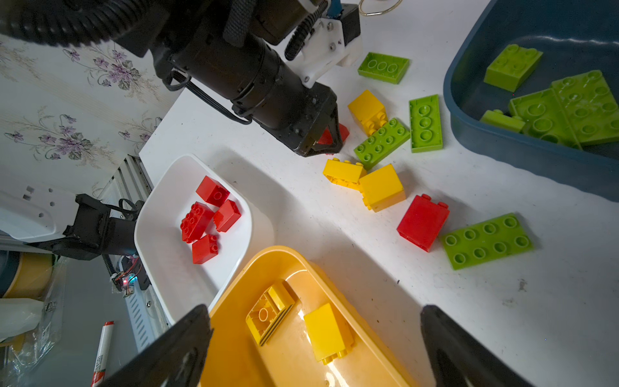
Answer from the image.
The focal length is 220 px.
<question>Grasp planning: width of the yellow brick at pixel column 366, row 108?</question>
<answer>47 mm</answer>
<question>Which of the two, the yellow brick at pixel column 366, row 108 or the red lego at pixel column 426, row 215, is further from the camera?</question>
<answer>the yellow brick</answer>
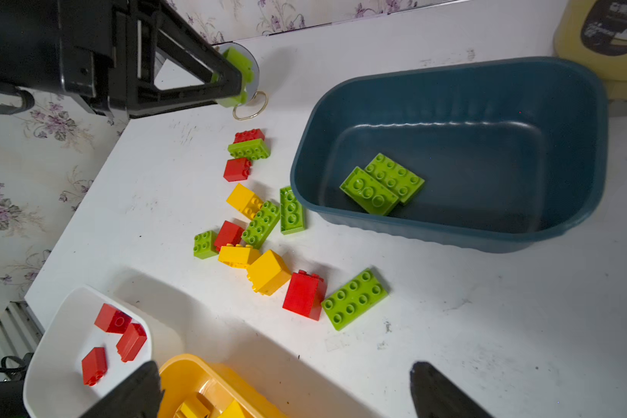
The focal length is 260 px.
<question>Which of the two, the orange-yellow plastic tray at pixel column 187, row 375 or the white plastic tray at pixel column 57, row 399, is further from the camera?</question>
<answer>the white plastic tray</answer>
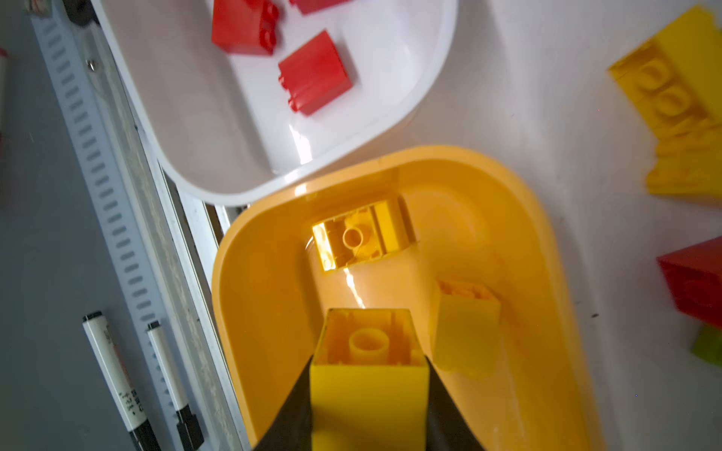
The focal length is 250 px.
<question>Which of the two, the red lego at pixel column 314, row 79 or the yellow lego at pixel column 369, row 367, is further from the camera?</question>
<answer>the red lego</answer>
